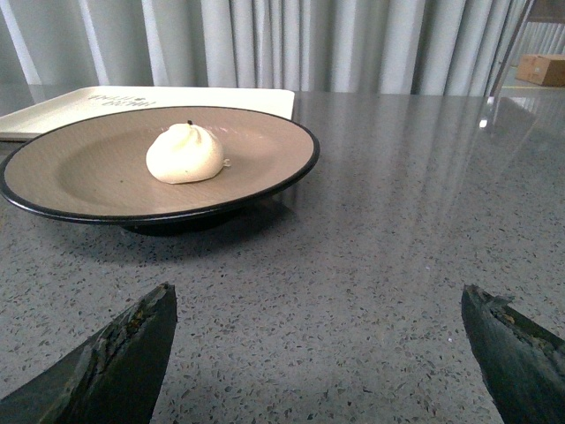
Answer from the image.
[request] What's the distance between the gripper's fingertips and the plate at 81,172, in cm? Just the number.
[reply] 24.1
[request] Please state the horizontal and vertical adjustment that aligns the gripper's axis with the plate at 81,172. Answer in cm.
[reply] left by 16.4, down by 3.6
